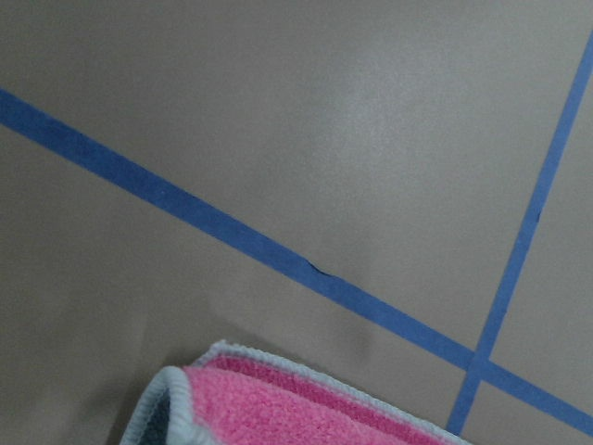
Pixel (447,414) lies at roughly twenty centimetres from the camera.
The picture puts pixel (385,291) at a depth of nineteen centimetres.
The distance from the camera to pixel (524,199) is twenty-two centimetres.
Between pixel (88,93) and pixel (589,27), the object deeper in the scene is pixel (589,27).
